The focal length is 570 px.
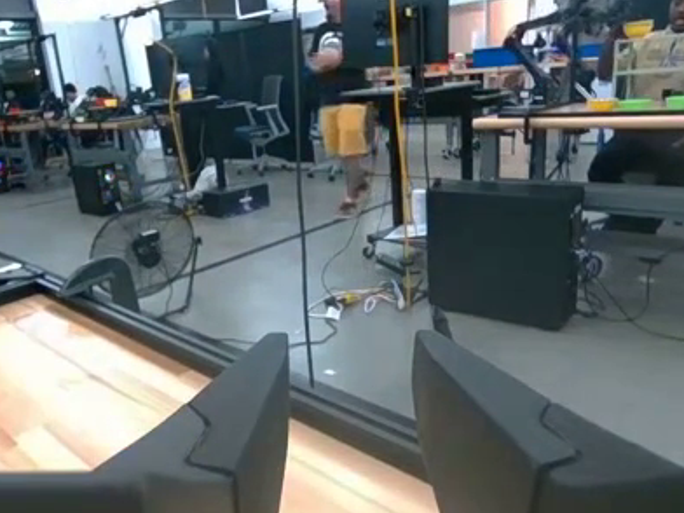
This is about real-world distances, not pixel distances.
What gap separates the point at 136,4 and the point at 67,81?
3.256ft

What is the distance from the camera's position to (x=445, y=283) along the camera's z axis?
101.23 inches

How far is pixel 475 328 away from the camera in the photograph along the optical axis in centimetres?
245.7

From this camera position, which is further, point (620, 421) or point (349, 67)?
point (349, 67)

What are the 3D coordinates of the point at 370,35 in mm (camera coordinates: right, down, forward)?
(137, -1095, 2822)

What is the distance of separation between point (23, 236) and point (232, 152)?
206.4 cm

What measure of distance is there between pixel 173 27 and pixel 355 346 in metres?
4.253

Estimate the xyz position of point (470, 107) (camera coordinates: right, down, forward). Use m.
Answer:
(0.559, -0.658, 2.540)

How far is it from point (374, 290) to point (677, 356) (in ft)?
4.397

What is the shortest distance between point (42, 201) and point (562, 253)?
4909mm

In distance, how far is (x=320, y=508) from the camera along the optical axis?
0.350 m

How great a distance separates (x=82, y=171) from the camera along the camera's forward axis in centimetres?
497.1

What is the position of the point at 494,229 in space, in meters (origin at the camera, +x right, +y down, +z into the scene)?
(0.626, -0.112, 2.394)

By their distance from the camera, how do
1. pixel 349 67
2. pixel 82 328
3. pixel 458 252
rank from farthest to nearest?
pixel 349 67 > pixel 458 252 > pixel 82 328

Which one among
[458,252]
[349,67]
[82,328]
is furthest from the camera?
[349,67]

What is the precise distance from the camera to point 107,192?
195.17 inches

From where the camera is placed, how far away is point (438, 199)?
97.02 inches

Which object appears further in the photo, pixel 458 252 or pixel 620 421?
pixel 458 252

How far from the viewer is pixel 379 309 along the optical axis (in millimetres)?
2715

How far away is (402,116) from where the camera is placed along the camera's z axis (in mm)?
2747

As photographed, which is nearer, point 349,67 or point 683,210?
point 683,210

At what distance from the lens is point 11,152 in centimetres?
544.4

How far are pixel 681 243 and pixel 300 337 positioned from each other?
1745 mm
